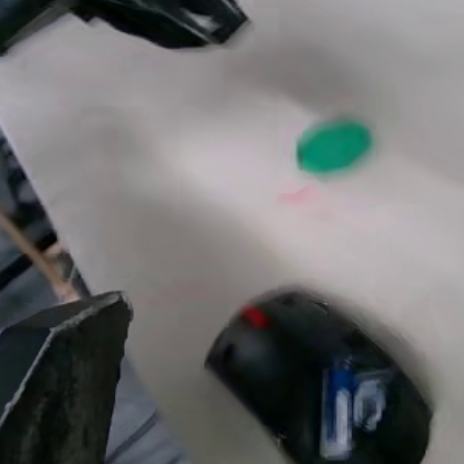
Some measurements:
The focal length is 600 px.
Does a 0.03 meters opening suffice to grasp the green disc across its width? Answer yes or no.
no
